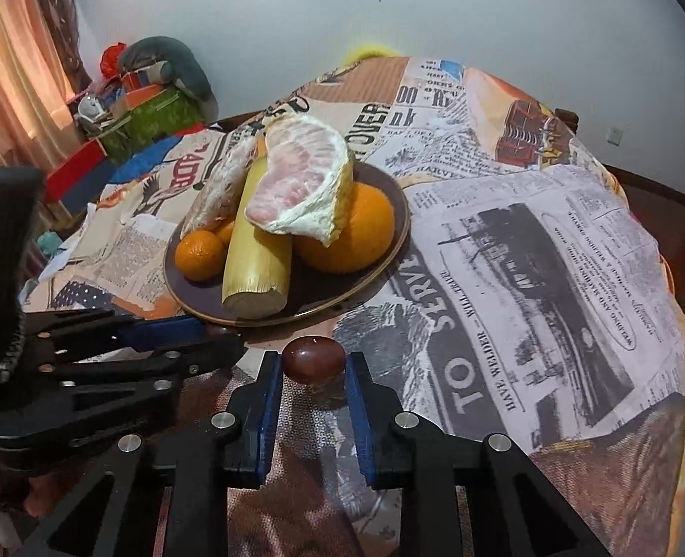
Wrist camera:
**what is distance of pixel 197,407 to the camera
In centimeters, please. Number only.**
14.4

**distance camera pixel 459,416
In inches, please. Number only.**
4.9

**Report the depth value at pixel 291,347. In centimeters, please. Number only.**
12.6

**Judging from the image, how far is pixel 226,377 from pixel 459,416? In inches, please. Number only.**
4.9

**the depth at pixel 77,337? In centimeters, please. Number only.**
11.9

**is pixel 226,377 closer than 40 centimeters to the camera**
Yes.

